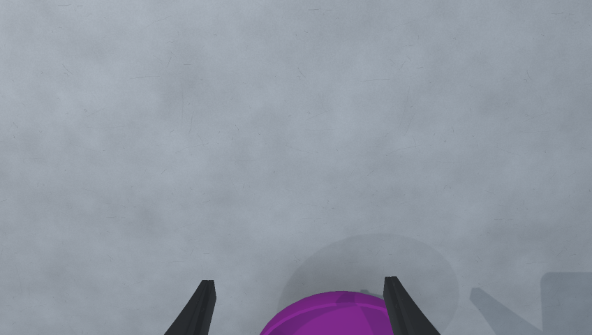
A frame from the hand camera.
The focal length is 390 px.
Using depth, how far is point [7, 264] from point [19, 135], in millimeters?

123mm

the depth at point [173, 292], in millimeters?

344mm

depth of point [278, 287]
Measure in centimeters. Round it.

34cm

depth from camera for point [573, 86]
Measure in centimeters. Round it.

27cm

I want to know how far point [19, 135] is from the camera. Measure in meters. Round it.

0.28m

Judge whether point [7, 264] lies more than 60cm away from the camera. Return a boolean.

False

